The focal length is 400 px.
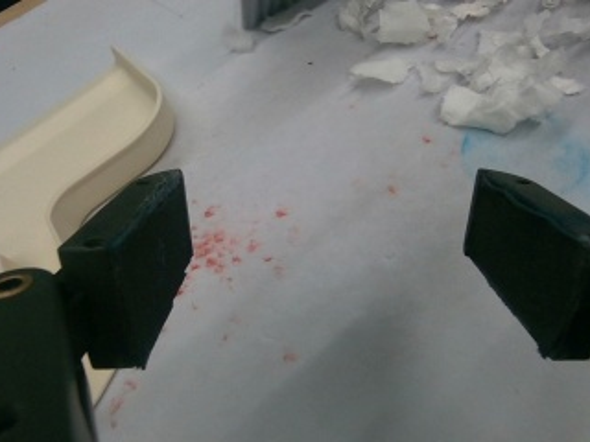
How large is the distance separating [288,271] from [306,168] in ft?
0.160

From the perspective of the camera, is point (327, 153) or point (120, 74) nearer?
point (327, 153)

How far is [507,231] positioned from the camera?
8.5 centimetres

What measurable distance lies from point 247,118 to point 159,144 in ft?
0.145

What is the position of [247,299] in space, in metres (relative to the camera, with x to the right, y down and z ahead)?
(-0.017, 0.028, 0.145)

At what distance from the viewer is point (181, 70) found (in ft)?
0.775

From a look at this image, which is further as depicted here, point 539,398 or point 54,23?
point 54,23

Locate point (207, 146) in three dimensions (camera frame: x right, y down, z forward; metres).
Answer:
(-0.042, -0.036, 0.194)

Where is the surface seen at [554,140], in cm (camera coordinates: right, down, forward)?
(10.1, -3.1, 15.1)

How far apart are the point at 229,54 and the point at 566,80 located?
173 millimetres

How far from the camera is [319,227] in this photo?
154 mm

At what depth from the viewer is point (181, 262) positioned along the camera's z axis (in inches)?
4.01

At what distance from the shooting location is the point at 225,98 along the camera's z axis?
21.2 centimetres

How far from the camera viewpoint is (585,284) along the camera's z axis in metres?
0.068

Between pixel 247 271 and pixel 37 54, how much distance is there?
26.2cm

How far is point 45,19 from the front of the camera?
0.324 meters

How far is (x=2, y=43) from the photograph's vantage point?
31.7cm

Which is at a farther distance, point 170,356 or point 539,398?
point 170,356

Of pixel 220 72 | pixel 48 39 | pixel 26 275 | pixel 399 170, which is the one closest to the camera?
pixel 26 275

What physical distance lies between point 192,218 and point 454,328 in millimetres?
111

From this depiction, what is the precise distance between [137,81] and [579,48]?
221 millimetres

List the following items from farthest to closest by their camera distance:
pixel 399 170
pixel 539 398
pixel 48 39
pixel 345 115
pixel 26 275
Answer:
pixel 48 39
pixel 345 115
pixel 399 170
pixel 539 398
pixel 26 275

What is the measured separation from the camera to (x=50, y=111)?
24.2 cm
